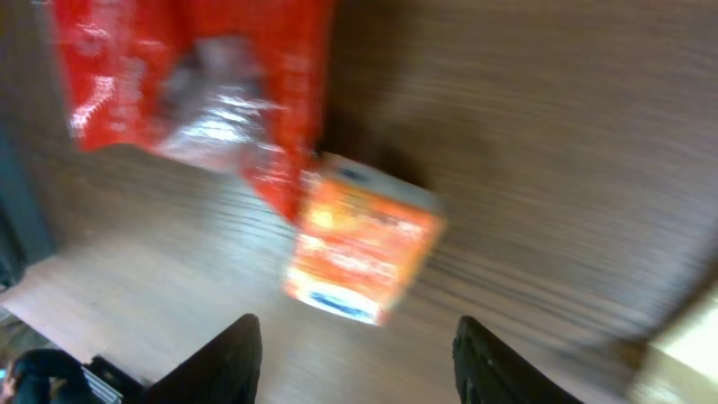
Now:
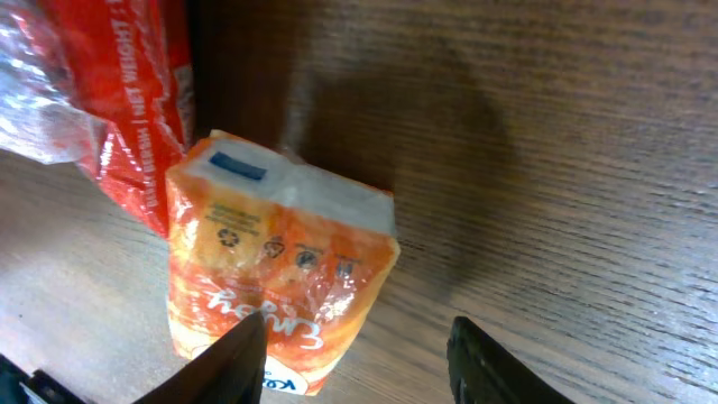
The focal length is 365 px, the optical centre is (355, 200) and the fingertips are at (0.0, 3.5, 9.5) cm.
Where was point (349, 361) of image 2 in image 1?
[404, 300]
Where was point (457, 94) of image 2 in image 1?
[472, 138]
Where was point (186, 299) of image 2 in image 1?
[314, 252]
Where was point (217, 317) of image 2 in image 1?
[330, 265]
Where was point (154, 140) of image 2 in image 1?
[303, 159]
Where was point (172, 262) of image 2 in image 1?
[309, 229]
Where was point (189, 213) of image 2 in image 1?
[329, 200]
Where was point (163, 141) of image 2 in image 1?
[308, 160]
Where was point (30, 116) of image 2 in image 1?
[229, 144]
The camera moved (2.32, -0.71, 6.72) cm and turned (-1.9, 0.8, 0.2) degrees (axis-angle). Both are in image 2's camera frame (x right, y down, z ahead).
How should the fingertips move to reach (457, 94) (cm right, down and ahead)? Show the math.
Same point in image 1: (472, 138)
Lens distortion: small
With the camera's turn undone = (472, 138) rotated by (1.9, -0.8, -0.2) degrees = (467, 125)
Disparity in y = 125 − 94 = 31 px
Pixels from centre = 125 − 200 = -75 px
Depth = (focal length × move down − pixels from centre × move ahead) / disparity = (365 × (-0.71) − (-75) × 6.72) / 31 = (-259.15 − (-504)) / 31 = 244.85 / 31 = 7.9 cm
Right of the camera = (x − centre x) × depth / focal length = (457 − 355) × 7.9 / 365 = 2.2 cm
Down from the camera = (y − centre y) × depth / focal length = (94 − 200) × 7.9 / 365 = -2.3 cm
From the fingertips = (right, down, depth) − fingertips = (2.2, -2.3, 7.9) − (0.0, 3.5, 9.5) = (2.2, -5.8, -1.6) cm
If I closed now, would that point be between the fingertips? no
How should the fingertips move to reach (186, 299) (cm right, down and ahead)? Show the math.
Same point in image 1: (314, 252)
Lens distortion: small
With the camera's turn undone = (314, 252) rotated by (1.9, -0.8, -0.2) degrees = (309, 240)
Disparity in x = 309 − 186 = 123 px
Pixels from centre = 309 − 355 = -46 px
Depth = (focal length × move right − pixels from centre × move ahead) / disparity = (365 × 2.32 − (-46) × 6.72) / 123 = (846.8 − (-309.12)) / 123 = 1155.92 / 123 = 9.4 cm
Right of the camera = (x − centre x) × depth / focal length = (186 − 355) × 9.4 / 365 = -4.4 cm
Down from the camera = (y − centre y) × depth / focal length = (299 − 200) × 9.4 / 365 = 2.5 cm
From the fingertips = (right, down, depth) − fingertips = (-4.4, 2.5, 9.4) − (0.0, 3.5, 9.5) = (-4.4, -1.0, -0.1) cm
If I closed now, would that point be between the fingertips? maybe
